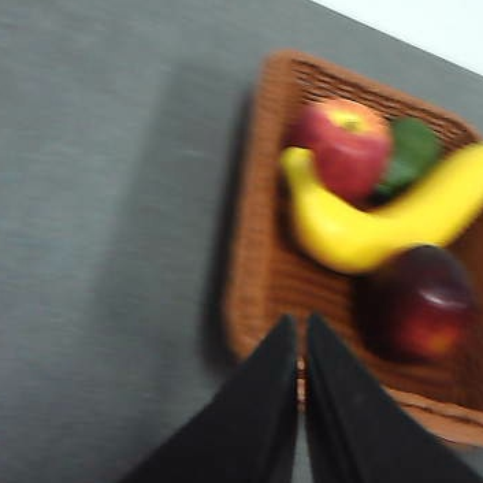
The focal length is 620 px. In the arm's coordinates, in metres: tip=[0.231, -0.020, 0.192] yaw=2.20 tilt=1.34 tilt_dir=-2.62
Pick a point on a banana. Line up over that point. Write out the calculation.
Banana: pixel (394, 216)
Where the gripper would land: below the picture
Offset right in the picture: about 0.111 m
Offset up in the picture: about 0.225 m
Picture right, in the arm's axes = (cos(yaw), sin(yaw)) = (cos(2.20), sin(2.20)) = (-0.589, 0.808)
Picture up, in the arm's axes = (-sin(yaw), cos(yaw)) = (-0.808, -0.589)
Move = offset right * picture right + offset up * picture up = 0.111 * (-0.589, 0.808) + 0.225 * (-0.808, -0.589) = (-0.247, -0.043) m
New position = tip + move = (0.231, -0.020) + (-0.247, -0.043) = (-0.016, -0.063) m
Length of the move = sqrt((-0.247)^2 + (-0.043)^2) = 0.251 m
Lined up already (within 0.02 m)? 0.251 >= 0.02, so no
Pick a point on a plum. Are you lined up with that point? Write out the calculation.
Plum: pixel (422, 301)
Where the gripper would land: below the picture
Offset right in the picture: about 0.115 m
Offset up in the picture: about 0.150 m
Picture right, in the arm's axes = (cos(yaw), sin(yaw)) = (cos(2.20), sin(2.20)) = (-0.589, 0.808)
Picture up, in the arm's axes = (-sin(yaw), cos(yaw)) = (-0.808, -0.589)
Move = offset right * picture right + offset up * picture up = 0.115 * (-0.589, 0.808) + 0.150 * (-0.808, -0.589) = (-0.189, 0.005) m
New position = tip + move = (0.231, -0.020) + (-0.189, 0.005) = (0.042, -0.015) m
Length of the move = sqrt((-0.189)^2 + 0.005^2) = 0.189 m
Lined up (within 0.02 m)? 0.189 >= 0.02, so no
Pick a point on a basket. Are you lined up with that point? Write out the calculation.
Basket: pixel (266, 211)
Where the gripper would land: below the picture
Offset right in the picture: about 0.023 m
Offset up in the picture: about 0.175 m
Picture right, in the arm's axes = (cos(yaw), sin(yaw)) = (cos(2.20), sin(2.20)) = (-0.589, 0.808)
Picture up, in the arm's axes = (-sin(yaw), cos(yaw)) = (-0.808, -0.589)
Move = offset right * picture right + offset up * picture up = 0.023 * (-0.589, 0.808) + 0.175 * (-0.808, -0.589) = (-0.155, -0.084) m
New position = tip + move = (0.231, -0.020) + (-0.155, -0.084) = (0.076, -0.104) m
Length of the move = sqrt((-0.155)^2 + (-0.084)^2) = 0.176 m
Lined up (within 0.02 m)? 0.176 >= 0.02, so no
